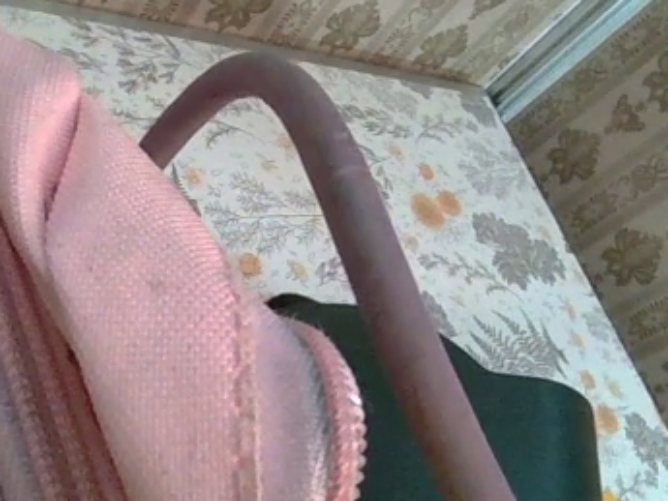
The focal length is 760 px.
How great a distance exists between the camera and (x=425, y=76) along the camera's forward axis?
3.018 ft

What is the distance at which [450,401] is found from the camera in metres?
0.10

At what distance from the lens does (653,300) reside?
2.870ft

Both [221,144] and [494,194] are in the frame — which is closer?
[221,144]

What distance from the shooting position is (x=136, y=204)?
0.292ft

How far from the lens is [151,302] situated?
0.08 metres

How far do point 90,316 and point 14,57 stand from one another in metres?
0.05

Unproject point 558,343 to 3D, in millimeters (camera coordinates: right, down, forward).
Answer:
(211, 90, 745)

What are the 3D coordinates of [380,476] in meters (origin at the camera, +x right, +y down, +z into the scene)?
(0.007, 0.033, 0.111)

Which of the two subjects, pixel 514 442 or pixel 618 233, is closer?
pixel 514 442

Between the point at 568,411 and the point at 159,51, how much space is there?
0.56 m

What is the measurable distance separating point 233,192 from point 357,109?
21.8 cm

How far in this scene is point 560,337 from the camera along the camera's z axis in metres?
0.75

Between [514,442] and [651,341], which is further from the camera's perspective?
[651,341]

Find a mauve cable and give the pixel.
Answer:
(388,310)

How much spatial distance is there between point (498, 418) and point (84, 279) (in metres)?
0.07

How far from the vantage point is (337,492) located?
0.245 feet

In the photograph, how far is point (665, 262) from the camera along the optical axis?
86.5 centimetres
